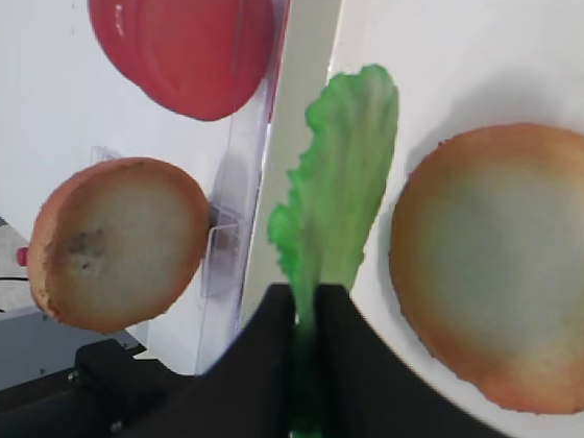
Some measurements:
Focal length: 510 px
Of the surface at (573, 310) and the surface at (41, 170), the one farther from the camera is the surface at (41, 170).
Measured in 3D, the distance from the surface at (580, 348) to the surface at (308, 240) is 108 mm.
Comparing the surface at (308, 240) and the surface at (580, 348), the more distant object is the surface at (580, 348).
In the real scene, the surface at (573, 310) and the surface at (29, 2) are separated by 475 mm, point to point.
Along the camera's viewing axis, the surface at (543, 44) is 173 mm out.
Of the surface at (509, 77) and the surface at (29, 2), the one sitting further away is the surface at (29, 2).
